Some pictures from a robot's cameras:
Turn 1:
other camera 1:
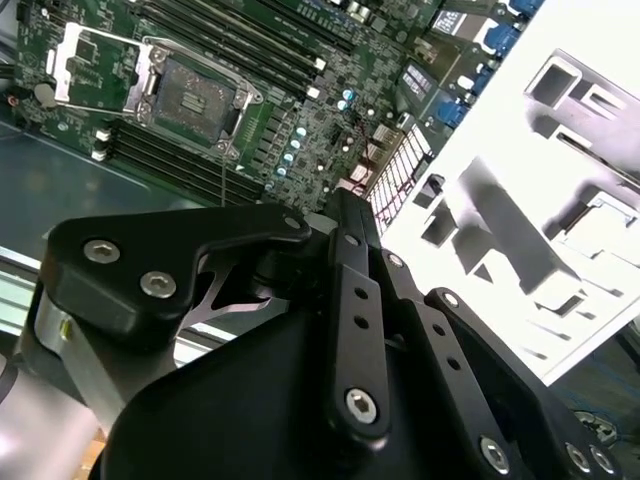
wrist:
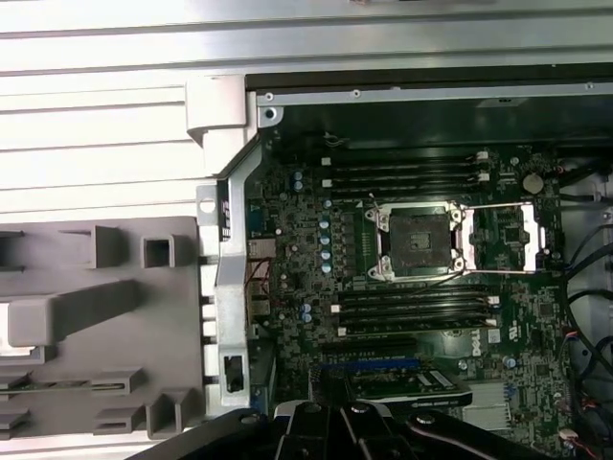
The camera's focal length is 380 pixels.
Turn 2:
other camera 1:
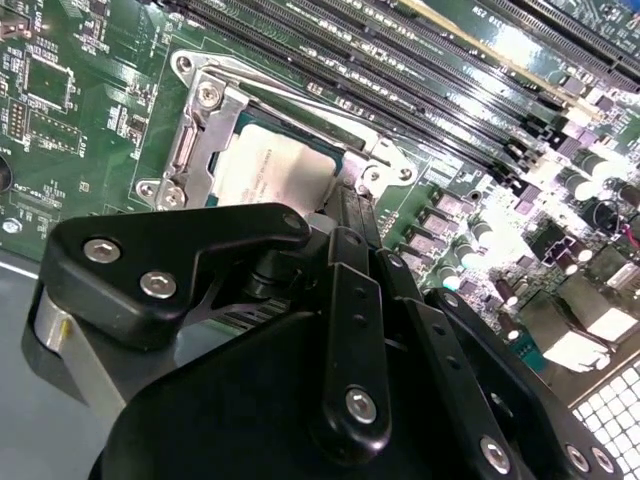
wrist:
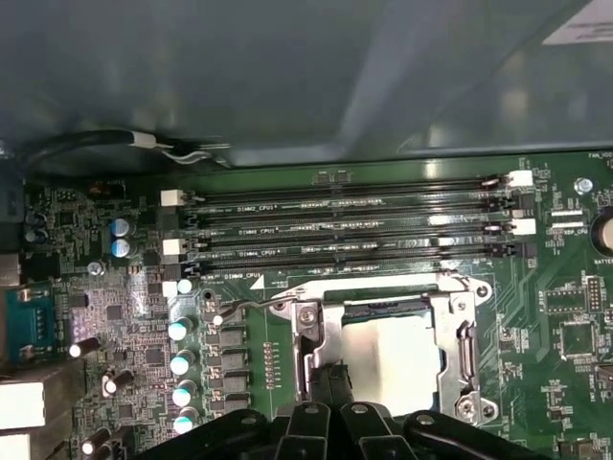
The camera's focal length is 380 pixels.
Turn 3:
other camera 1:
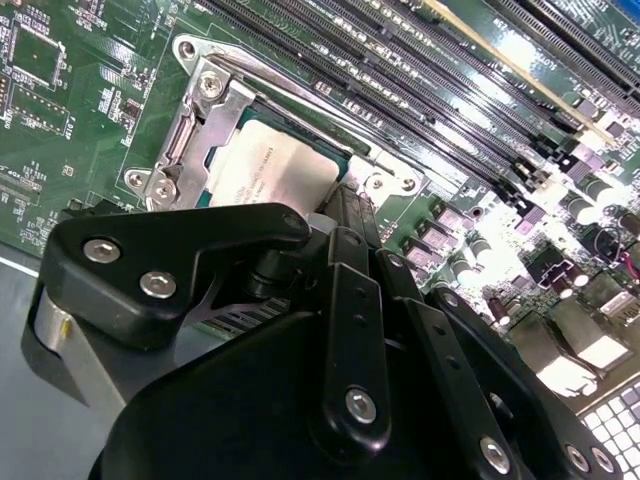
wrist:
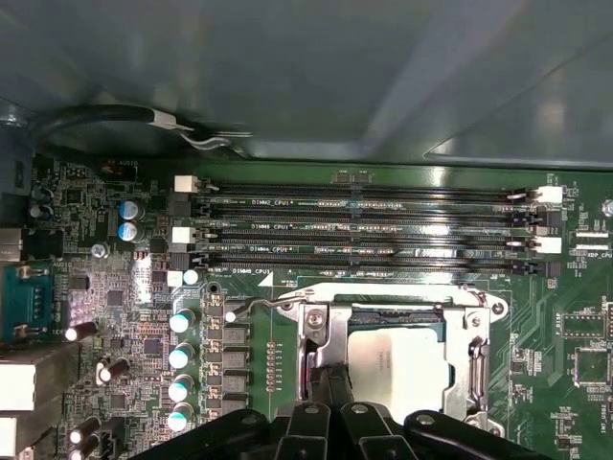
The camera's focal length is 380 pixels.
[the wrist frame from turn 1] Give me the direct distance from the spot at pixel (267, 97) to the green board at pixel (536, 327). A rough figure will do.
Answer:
335 mm
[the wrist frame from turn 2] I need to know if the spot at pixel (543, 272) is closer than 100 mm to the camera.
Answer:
No
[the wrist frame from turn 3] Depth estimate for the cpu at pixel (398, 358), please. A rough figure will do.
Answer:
163 mm
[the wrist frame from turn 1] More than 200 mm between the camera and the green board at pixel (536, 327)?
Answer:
Yes
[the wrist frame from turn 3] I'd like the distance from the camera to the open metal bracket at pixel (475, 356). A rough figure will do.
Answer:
164 mm
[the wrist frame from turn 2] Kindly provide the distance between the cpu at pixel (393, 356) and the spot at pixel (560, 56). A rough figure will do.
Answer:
128 mm
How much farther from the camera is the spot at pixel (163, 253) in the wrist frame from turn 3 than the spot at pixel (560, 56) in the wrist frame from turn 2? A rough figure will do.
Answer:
86 mm
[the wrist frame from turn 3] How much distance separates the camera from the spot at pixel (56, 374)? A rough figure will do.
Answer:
151 mm
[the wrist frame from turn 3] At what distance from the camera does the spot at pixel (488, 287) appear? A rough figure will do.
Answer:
169 mm
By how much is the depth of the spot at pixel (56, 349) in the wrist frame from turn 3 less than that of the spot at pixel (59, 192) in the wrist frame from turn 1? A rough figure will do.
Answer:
226 mm
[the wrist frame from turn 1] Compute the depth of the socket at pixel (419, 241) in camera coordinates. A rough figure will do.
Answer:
363 mm
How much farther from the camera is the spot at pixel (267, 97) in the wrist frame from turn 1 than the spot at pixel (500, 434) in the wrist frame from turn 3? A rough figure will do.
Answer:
47 mm
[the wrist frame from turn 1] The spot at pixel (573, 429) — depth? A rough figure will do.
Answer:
364 mm
